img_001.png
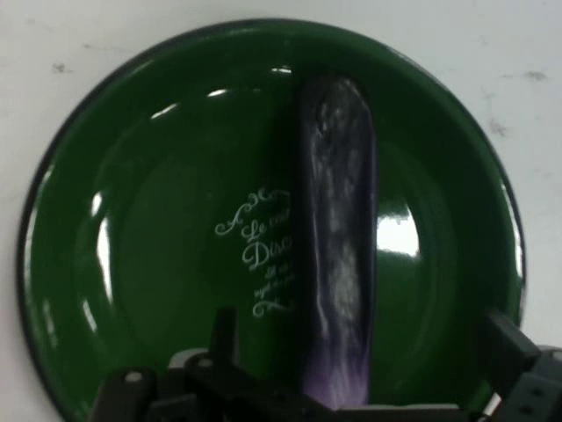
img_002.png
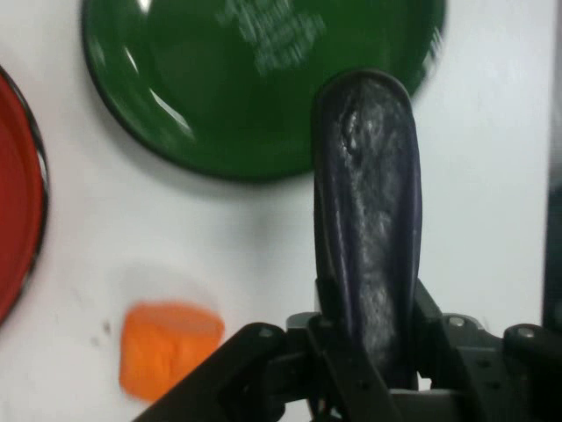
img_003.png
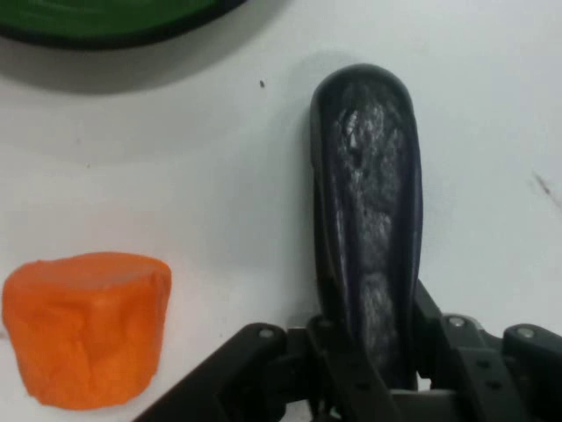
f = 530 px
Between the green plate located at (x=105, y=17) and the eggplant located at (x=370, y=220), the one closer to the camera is the eggplant.
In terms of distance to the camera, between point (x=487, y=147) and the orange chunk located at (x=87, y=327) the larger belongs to point (x=487, y=147).
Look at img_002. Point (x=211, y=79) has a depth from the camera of 33.8 cm.
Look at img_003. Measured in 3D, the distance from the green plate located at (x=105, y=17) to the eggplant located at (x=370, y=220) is 12.6 cm.
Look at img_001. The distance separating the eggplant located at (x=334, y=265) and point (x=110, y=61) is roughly 15.8 cm.
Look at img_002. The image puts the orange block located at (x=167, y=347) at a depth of 29.9 cm.
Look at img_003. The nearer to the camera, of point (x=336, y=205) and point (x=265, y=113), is point (x=336, y=205).
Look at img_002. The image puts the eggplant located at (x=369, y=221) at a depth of 15.9 cm.
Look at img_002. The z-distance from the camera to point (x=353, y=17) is 33.7 cm.
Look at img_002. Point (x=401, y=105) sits 16.9 cm from the camera.
